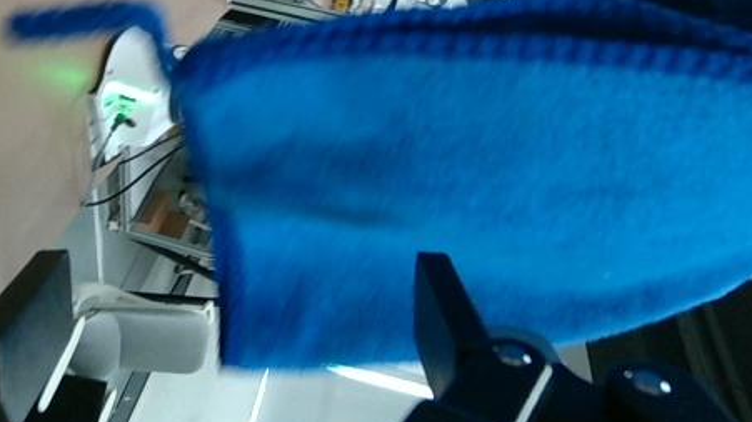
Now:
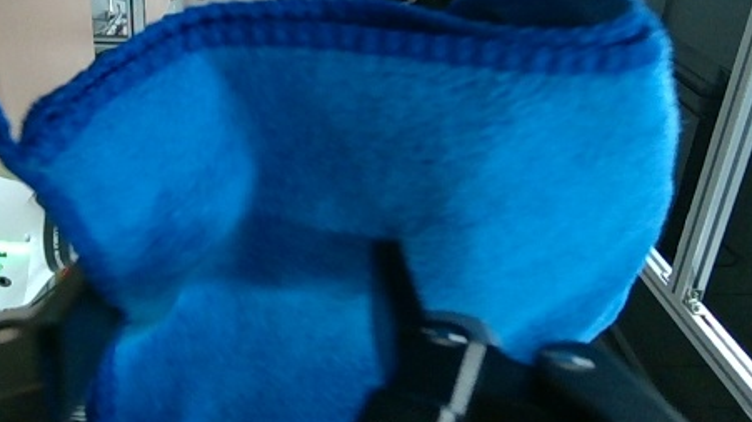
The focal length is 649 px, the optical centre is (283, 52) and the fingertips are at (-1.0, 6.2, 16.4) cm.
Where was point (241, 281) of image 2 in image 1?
[366, 223]
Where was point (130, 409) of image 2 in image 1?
[258, 294]
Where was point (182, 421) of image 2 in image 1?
[303, 313]
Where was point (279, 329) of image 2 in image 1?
[397, 257]
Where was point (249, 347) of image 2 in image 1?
[366, 267]
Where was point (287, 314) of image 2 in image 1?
[411, 252]
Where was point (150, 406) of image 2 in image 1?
[275, 296]
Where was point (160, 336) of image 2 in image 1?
[288, 248]
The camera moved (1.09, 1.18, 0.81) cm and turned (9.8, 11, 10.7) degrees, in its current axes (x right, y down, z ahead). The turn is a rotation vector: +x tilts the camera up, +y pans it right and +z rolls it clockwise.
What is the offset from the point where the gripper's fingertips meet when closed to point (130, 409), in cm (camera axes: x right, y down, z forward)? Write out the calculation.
Match in image 1: (258, 294)
Lens distortion: small
With the camera's turn undone = (258, 294) rotated by (-9.8, -11, -10.7) degrees = (186, 450)
Parallax in x = 186 − 130 = 56 px
Pixels from centre = 186 − 283 = -97 px
Depth = (focal length × move right − pixels from centre × move ahead) / parallax = (649 × 1.09 − (-97) × 0.81) / 56 = (707.41 − (-78.57)) / 56 = 785.98 / 56 = 14.0 cm
Right of the camera = (x − centre x) × depth / focal length = (130 − 283) × 14.0 / 649 = -3.3 cm
Down from the camera = (y − centre y) × depth / focal length = (409 − 52) × 14.0 / 649 = 7.7 cm
From the fingertips = (right, down, depth) − fingertips = (-3.3, 7.7, 14.0) − (-1.0, 6.2, 16.4) = (-2.3, 1.5, -2.4) cm
Between the fingers? maybe
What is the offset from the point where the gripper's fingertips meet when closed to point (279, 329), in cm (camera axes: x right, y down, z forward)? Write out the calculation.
Match in image 1: (397, 257)
Lens distortion: small
With the camera's turn undone = (397, 257) rotated by (-9.8, -11, -10.7) degrees = (323, 366)
Parallax in x = 323 − 279 = 44 px
Pixels from centre = 323 − 283 = 40 px
Depth = (focal length × move right − pixels from centre × move ahead) / parallax = (649 × 1.09 − 40 × 0.81) / 44 = (707.41 − 32.4) / 44 = 675.01 / 44 = 15.3 cm
Right of the camera = (x − centre x) × depth / focal length = (279 − 283) × 15.3 / 649 = -0.1 cm
Down from the camera = (y − centre y) × depth / focal length = (329 − 52) × 15.3 / 649 = 6.5 cm
From the fingertips = (right, down, depth) − fingertips = (-0.1, 6.5, 15.3) − (-1.0, 6.2, 16.4) = (0.9, 0.3, -1.1) cm
Between the fingers? yes
